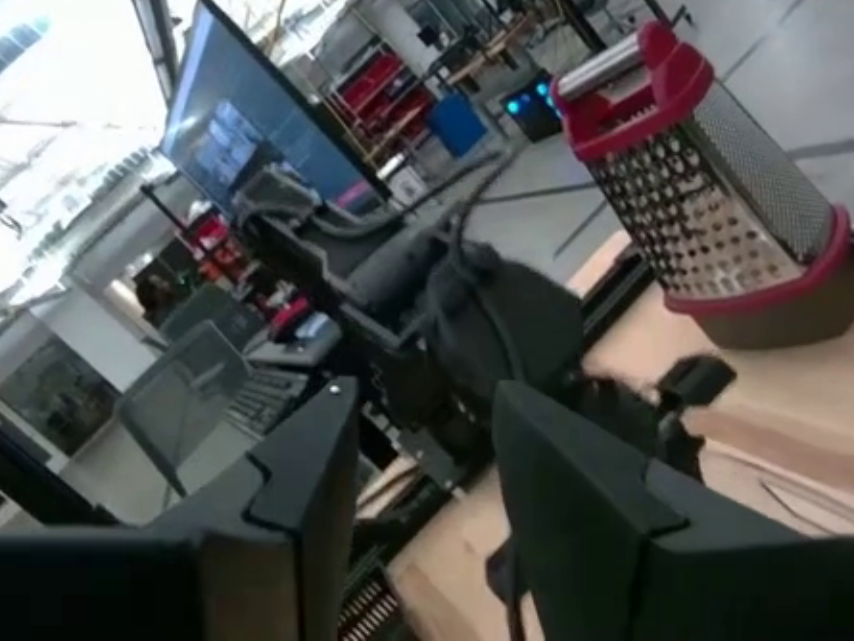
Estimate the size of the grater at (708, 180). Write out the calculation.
True span ~ 31.0 cm
Endpoints: (623, 41), (808, 342)
Span in the image = sqrt((808 - 623)**2 + (342 - 41)**2) = 353 px
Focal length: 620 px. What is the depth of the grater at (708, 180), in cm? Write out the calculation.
Distance from the camera = focal length * true span / span in the image = 620 * 31.0 / 353 = 54.4 cm
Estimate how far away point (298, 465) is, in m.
0.073
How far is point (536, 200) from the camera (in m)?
4.510
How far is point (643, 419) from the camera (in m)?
0.302
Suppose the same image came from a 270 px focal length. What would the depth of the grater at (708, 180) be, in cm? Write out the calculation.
Distance from the camera = focal length * true span / span in the image = 270 * 31.0 / 353 = 23.7 cm
